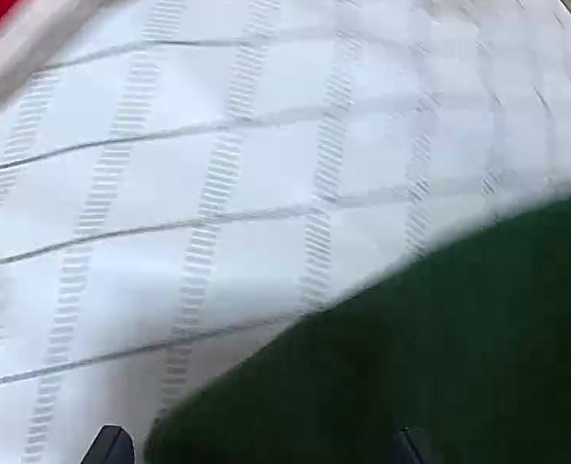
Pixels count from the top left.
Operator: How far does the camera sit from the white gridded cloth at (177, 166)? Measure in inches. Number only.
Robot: 8.3
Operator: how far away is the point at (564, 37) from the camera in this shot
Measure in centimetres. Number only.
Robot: 35.1
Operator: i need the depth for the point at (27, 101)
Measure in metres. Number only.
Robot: 0.209
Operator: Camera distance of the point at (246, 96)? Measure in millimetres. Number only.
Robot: 233
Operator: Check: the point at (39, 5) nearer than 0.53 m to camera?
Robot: yes
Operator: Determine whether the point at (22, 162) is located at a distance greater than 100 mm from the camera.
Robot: yes
